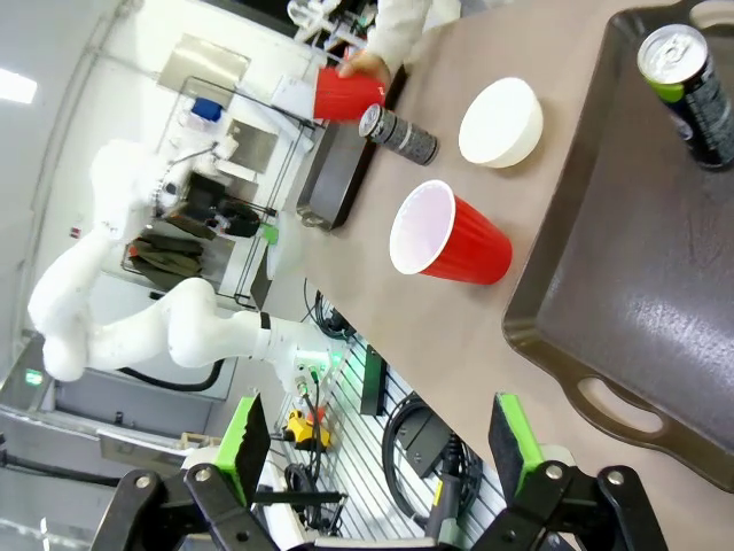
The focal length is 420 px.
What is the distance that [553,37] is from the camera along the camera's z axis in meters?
0.438

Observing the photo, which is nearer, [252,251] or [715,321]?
[715,321]

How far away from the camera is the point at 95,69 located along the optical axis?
9.931 ft

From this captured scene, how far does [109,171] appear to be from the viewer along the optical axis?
0.579 m

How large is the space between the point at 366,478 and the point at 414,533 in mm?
184

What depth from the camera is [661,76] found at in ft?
0.631

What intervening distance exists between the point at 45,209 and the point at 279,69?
2783 millimetres

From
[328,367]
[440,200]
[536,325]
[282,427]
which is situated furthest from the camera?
[282,427]

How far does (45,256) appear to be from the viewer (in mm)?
3428

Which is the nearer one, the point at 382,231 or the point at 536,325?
the point at 536,325

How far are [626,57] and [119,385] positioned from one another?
16.222 feet

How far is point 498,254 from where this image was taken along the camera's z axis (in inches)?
16.41

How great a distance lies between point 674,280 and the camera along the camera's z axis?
26.7 centimetres

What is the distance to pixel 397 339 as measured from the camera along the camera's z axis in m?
0.567

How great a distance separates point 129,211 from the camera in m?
0.604

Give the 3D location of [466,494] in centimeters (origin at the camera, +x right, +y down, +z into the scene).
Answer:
(14.7, 31.2, 55.3)

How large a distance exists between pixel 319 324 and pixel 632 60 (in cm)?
87.5

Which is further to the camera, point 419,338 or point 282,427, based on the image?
point 282,427

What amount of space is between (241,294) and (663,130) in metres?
4.300

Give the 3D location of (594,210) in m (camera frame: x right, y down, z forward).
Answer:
(0.215, -0.070, 0.350)

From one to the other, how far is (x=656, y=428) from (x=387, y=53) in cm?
69.2

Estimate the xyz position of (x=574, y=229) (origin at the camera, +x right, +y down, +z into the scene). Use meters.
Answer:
(0.201, -0.054, 0.369)

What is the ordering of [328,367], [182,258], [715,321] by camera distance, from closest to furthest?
[715,321] → [328,367] → [182,258]
